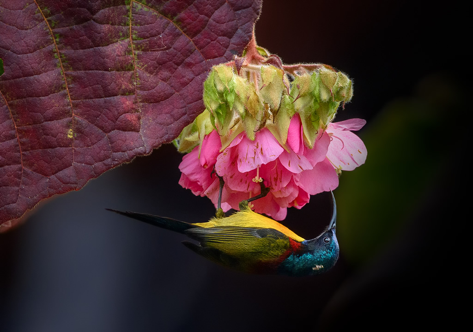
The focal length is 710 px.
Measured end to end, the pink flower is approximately 7.8 centimeters.
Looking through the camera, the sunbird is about 35.7 centimeters away.
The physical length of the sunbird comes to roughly 12.0 centimeters.
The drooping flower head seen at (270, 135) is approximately 7.4 centimeters in width.
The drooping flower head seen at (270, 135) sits 27.8 centimeters from the camera.
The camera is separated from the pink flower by 28.8 centimeters.
